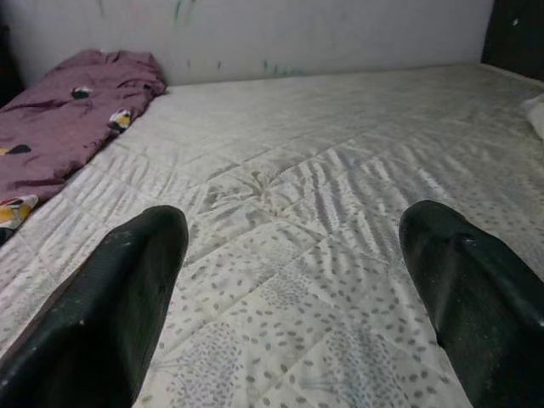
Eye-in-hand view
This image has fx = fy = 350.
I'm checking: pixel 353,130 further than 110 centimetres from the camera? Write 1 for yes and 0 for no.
0

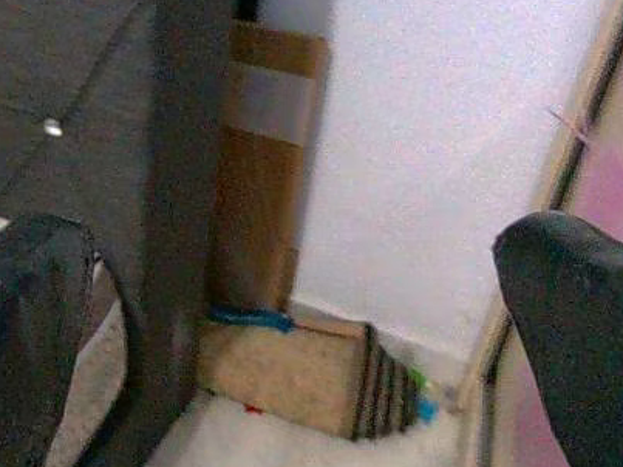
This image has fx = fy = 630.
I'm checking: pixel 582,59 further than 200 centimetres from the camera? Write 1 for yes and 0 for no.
0

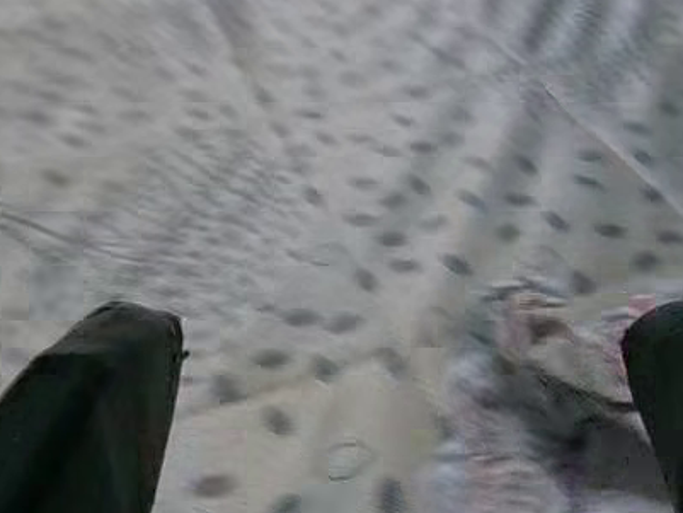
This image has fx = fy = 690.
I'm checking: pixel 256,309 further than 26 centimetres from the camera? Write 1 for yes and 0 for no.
0

